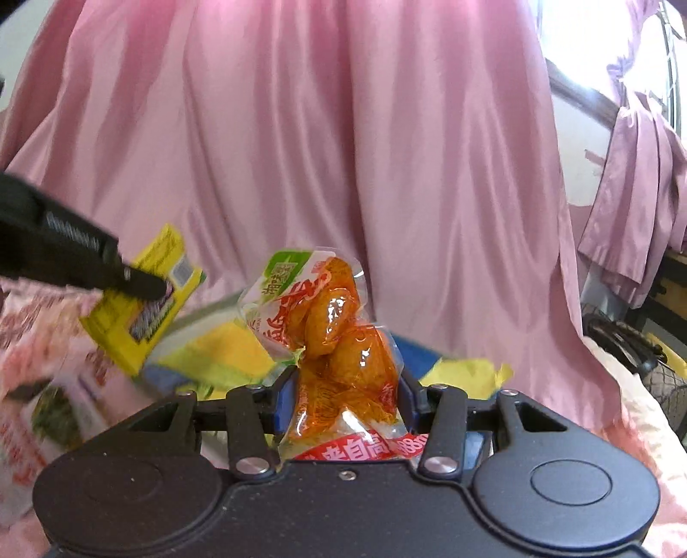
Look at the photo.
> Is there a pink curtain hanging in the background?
Yes, a pink curtain hangs across the background.
> Compute the depth of pixel 273,232 in camera coordinates. (Unit: centimeters) Answer in a sentence.
The camera sees pixel 273,232 at a depth of 49.8 cm.
> Please compare pixel 192,213 and pixel 320,392 and say which is nearer to the camera. Answer in a sentence.
Pixel 192,213 and pixel 320,392 differ in depth, and the closer of them is pixel 320,392.
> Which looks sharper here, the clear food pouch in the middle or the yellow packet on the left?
The clear food pouch
> Tell me the distance from the viewpoint to the orange snack pouch seen at 343,338. (Unit: centimeters) Answer in a sentence.
The camera sees the orange snack pouch seen at 343,338 at a depth of 12.1 cm.
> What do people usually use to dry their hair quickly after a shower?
A hair dryer
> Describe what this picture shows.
A black gripper is in front of a clear pouch of orange-brown food, with a yellow packet by a black arm on the left and pink curtains behind.
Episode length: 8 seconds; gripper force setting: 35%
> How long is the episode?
8 seconds
